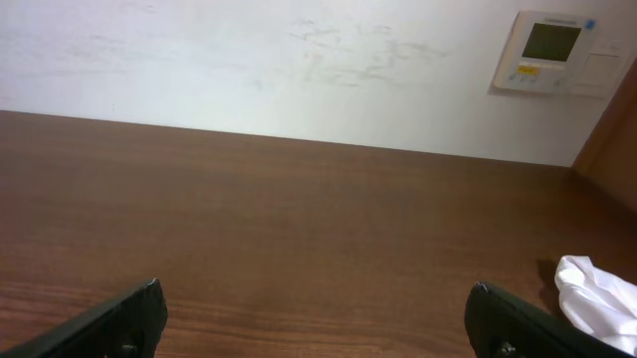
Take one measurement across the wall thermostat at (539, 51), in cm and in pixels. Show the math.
Real size ≈ 14.3 cm
Opposite edges: (506, 47), (586, 58)
Apparent size = √((586 − 506)² + (58 − 47)²) = 81 px
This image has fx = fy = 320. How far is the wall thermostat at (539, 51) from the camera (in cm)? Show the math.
Distance from the camera = focal length × real size / apparent size = 320 × 14.3 / 81 = 56.5 cm
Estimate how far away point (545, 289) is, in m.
0.35
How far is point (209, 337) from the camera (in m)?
0.26
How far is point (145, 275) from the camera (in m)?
0.30
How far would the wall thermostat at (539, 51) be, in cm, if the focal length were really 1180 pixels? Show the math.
Distance from the camera = focal length × real size / apparent size = 1180 × 14.3 / 81 = 208.3 cm
